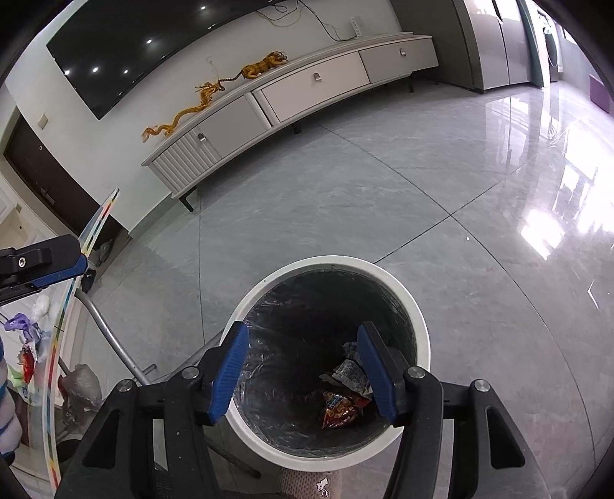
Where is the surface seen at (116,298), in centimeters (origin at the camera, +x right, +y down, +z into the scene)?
(-117.2, 19.0, 113.2)

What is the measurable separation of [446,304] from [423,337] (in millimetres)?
312

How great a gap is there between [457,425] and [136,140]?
64.43 inches

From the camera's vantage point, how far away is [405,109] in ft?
3.082

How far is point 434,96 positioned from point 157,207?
1905 millimetres

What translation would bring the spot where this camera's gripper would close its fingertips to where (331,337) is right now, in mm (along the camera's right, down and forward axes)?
(49, 89, 278)

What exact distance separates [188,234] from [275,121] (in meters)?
0.706

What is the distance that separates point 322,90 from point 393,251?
0.952 meters

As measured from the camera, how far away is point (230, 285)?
735mm

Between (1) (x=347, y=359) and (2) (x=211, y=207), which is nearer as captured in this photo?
(1) (x=347, y=359)

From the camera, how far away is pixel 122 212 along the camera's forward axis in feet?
4.229

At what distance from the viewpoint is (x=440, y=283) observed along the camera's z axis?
0.467 m

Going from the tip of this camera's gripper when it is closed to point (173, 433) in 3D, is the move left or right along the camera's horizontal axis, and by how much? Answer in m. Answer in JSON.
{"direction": "left", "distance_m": 0.039}

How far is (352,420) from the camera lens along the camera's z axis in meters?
0.317

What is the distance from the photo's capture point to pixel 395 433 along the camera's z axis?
0.158 m

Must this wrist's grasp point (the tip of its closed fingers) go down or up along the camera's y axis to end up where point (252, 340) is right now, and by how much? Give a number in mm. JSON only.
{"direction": "down", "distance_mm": 65}

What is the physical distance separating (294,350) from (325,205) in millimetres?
521

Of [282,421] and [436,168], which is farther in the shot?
[436,168]

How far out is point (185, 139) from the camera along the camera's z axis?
2.968 ft

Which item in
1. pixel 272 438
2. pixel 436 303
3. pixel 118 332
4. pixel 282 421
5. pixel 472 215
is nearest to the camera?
pixel 272 438

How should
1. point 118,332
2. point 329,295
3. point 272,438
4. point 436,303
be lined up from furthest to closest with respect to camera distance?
point 118,332, point 436,303, point 329,295, point 272,438

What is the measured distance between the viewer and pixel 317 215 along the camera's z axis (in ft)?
2.440

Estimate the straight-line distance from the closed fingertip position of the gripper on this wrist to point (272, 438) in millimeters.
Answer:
175

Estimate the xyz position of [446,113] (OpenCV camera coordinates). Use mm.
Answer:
(694, -746, 806)

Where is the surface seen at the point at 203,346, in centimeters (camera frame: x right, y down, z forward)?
(-30.2, 23.9, 64.6)

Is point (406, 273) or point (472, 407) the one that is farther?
point (406, 273)

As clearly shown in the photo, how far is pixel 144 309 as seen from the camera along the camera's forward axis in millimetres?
897
